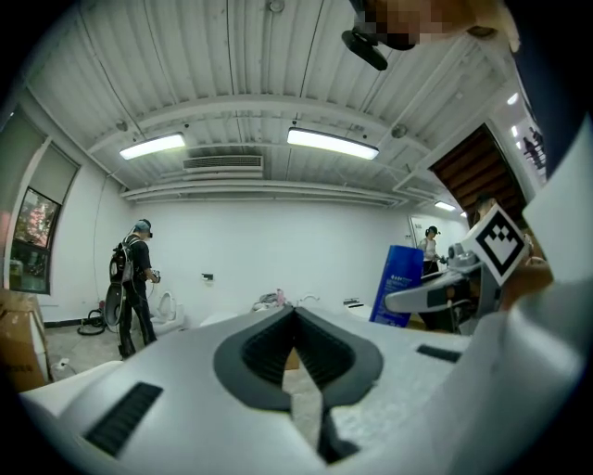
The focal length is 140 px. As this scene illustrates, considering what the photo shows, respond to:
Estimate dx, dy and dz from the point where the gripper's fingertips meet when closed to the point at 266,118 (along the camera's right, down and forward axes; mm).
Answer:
(-348, -1468, 1238)

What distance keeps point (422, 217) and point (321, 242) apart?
3.371m

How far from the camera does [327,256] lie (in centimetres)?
248.0

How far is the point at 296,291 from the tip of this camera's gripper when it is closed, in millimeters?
2298

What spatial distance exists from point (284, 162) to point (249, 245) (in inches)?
59.98

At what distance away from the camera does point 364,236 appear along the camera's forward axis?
2.712 meters

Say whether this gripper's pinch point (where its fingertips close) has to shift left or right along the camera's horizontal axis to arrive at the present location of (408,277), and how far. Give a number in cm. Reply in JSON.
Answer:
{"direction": "right", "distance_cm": 14.1}

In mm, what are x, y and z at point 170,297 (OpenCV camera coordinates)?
(-2036, 994, 1733)

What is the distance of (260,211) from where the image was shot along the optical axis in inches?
97.97

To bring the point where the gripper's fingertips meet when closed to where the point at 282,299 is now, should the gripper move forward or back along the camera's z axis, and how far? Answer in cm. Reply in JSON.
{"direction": "forward", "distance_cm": 175.5}

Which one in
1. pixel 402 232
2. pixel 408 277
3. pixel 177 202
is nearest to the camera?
pixel 408 277

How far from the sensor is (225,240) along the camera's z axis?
225.7 centimetres

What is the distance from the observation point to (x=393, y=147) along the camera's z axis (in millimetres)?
1720

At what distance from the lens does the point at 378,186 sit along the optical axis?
2761 millimetres

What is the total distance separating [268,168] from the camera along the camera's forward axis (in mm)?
2279

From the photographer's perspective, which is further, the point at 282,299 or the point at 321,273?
the point at 321,273

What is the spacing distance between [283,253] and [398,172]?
8.948 feet

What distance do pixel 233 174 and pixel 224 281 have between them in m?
1.718

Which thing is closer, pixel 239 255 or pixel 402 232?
pixel 239 255

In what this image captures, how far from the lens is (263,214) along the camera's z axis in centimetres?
248.1

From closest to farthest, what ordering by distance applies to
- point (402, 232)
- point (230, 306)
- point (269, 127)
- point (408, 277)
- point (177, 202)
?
1. point (408, 277)
2. point (269, 127)
3. point (230, 306)
4. point (177, 202)
5. point (402, 232)

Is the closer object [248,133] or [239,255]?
[248,133]

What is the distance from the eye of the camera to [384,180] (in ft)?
8.443

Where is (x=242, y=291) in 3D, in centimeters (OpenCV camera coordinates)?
(-85.5, 89.2, 210.0)

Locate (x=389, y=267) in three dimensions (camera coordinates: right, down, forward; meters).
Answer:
(0.131, 0.043, 0.169)

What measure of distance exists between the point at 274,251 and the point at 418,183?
136.23 inches

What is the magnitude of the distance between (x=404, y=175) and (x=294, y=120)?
2.437 meters
